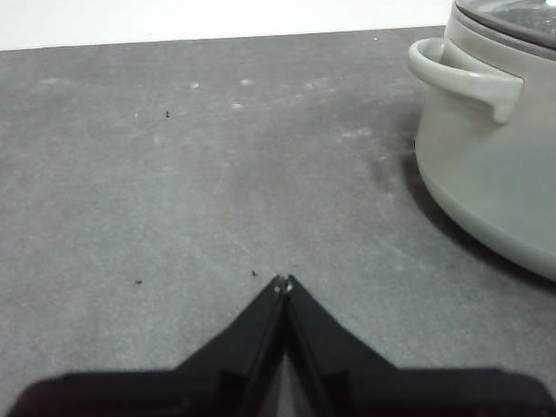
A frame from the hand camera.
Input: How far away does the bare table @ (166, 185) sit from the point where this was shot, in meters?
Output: 0.357 meters.
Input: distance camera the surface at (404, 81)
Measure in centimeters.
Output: 53.3 centimeters.
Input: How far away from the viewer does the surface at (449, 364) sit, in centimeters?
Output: 22.3 centimeters.
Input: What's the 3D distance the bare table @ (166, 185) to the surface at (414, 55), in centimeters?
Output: 22.2 centimeters.
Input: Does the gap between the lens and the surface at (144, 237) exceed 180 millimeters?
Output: Yes.
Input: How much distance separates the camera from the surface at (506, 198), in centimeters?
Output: 23.5 centimeters.
